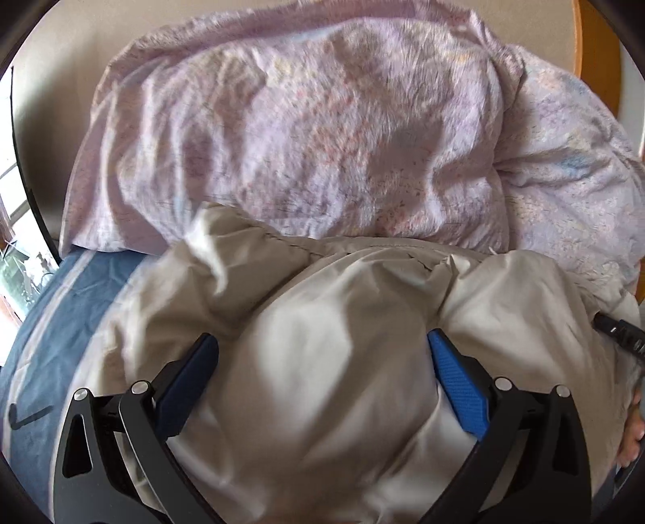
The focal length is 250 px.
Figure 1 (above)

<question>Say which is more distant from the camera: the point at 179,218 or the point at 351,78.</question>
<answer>The point at 179,218</answer>
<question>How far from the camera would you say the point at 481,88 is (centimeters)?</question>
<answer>15.3 cm</answer>
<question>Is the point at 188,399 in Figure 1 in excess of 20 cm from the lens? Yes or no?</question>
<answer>No</answer>
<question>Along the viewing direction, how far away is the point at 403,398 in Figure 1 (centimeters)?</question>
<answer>8.7 cm</answer>
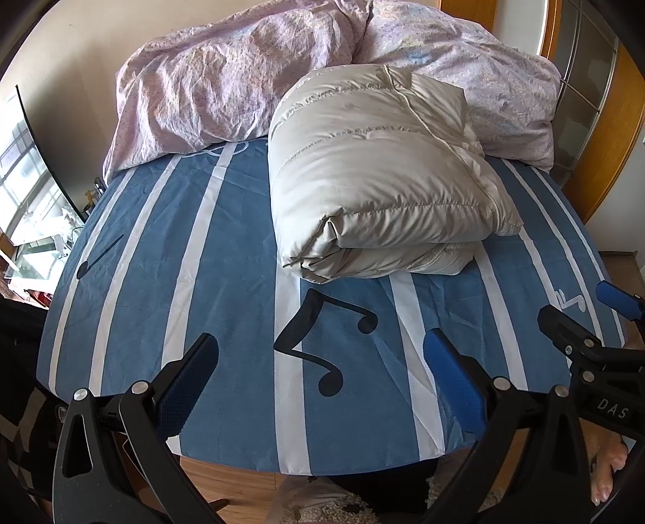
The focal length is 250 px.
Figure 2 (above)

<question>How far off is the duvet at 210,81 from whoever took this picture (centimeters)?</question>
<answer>34.7 cm</answer>
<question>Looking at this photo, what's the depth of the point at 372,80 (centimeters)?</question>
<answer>24.0 cm</answer>
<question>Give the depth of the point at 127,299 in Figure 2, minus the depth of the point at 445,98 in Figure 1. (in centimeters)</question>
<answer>8.6 cm</answer>
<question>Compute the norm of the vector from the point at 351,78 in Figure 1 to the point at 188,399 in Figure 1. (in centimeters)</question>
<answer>23.6 cm</answer>
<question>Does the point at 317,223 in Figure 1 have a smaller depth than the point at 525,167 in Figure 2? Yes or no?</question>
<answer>Yes</answer>
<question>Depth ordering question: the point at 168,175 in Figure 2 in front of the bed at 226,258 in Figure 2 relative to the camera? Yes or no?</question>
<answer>No</answer>
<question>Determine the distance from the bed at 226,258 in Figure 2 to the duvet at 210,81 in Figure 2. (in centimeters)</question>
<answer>35.9 cm</answer>
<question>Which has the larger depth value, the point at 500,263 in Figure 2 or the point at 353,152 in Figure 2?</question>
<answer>The point at 500,263 in Figure 2</answer>
